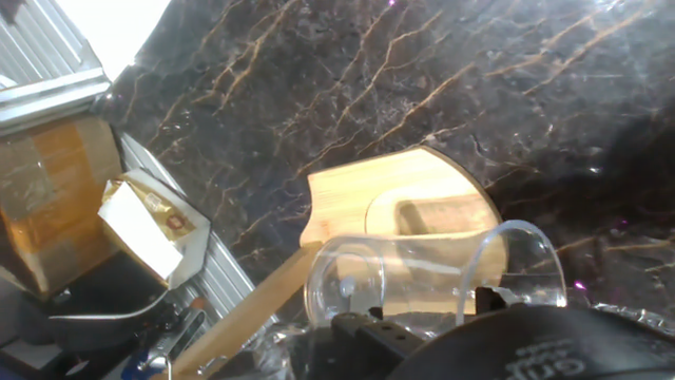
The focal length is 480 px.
What's the distance to point (412, 208) from the camera position, in cm? No need to be exact.
=> 39
What's the distance to point (442, 27) from the camera position, in cm? No need to be exact.
=> 33
What's the distance to point (82, 333) from the camera position, in cm? No need to be exact.
=> 55
What's the distance to point (445, 38) from the camera position, in cm? No need to be exact.
=> 33
